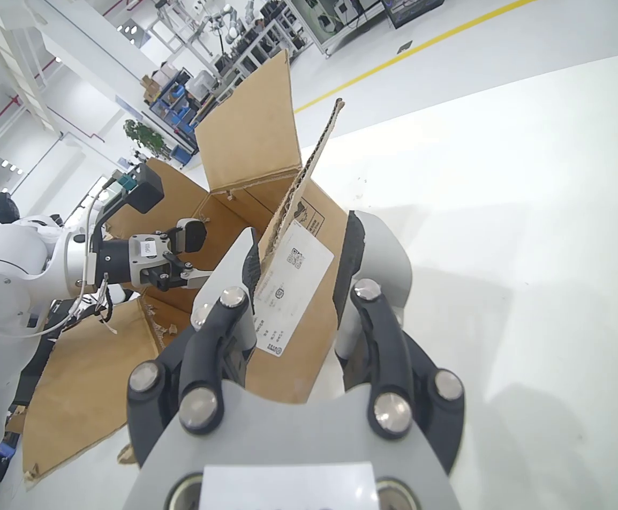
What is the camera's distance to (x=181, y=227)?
1.274 ft

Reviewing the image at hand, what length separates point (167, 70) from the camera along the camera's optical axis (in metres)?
5.452

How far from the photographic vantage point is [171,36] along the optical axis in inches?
194.62

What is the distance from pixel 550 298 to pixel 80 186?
8234 millimetres

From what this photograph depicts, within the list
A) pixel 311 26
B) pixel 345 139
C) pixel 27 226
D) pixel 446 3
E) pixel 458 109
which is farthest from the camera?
pixel 311 26

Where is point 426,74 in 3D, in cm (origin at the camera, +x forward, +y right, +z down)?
(157.8, 76.3, -117.4)

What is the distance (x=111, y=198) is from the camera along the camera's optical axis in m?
0.278

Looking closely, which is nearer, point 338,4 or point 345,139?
point 345,139

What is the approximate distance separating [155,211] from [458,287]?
17.62 inches

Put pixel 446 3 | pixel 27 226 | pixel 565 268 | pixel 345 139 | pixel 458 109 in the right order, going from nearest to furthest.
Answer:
pixel 565 268
pixel 27 226
pixel 458 109
pixel 345 139
pixel 446 3

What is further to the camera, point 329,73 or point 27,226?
point 329,73

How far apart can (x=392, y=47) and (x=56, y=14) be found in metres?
7.157

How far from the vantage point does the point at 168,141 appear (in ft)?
20.008

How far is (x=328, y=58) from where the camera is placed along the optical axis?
128.27 inches

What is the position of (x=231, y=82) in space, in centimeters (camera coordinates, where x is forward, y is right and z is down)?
(461.3, -151.8, -329.2)

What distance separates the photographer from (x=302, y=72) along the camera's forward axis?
12.546 feet

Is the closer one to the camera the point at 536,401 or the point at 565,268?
the point at 536,401

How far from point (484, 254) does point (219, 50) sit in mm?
6613

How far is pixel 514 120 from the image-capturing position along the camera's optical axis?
30.3 cm

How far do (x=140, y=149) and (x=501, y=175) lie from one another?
7808mm

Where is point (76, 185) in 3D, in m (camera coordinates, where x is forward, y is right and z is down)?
(5.763, -5.670, -1.669)

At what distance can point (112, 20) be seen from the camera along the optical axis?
5196 mm

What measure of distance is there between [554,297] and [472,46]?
6.311 ft
